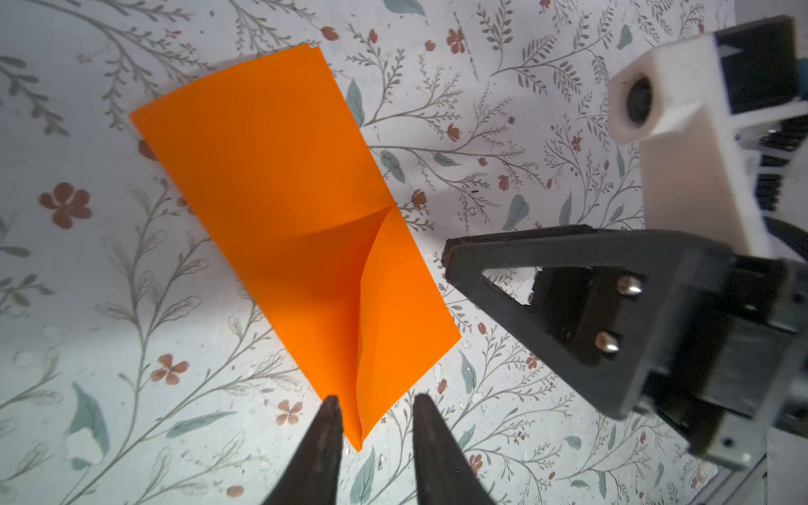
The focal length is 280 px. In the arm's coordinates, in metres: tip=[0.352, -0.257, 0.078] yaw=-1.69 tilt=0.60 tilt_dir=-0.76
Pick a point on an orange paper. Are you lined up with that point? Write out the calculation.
Orange paper: at (280, 183)
Where the gripper would land if lowered vertically: (327, 344)
Error right in the image ≈ -0.026 m
Error up in the image ≈ 0.084 m
Image right, in the arm's axes = (cos(yaw), sin(yaw)) = (cos(-1.69), sin(-1.69)) = (-0.119, -0.993)
Image up, in the arm's axes = (-sin(yaw), cos(yaw)) = (0.993, -0.119)
Move = error right * image right + error up * image up = -0.026 * (-0.119, -0.993) + 0.084 * (0.993, -0.119) = (0.087, 0.016) m
Target = tip + move = (0.352, -0.257) + (0.087, 0.016) = (0.439, -0.241) m
Distance to move = sqrt(0.087^2 + 0.016^2) = 0.088 m
Lined up (within 0.02 m)? 0.088 >= 0.02, so no
